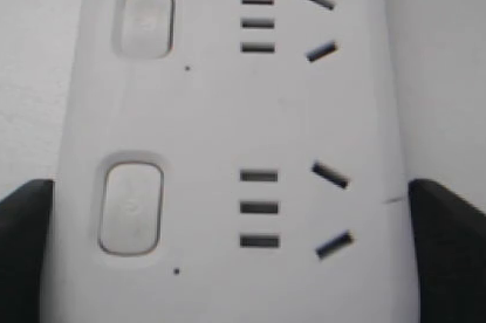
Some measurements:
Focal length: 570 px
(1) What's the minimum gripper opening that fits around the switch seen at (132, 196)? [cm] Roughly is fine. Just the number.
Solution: 1
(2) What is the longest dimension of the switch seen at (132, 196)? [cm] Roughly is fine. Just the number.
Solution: 2
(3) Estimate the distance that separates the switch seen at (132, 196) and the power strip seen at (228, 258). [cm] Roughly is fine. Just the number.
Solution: 2
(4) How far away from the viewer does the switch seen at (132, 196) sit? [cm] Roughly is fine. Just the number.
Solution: 11
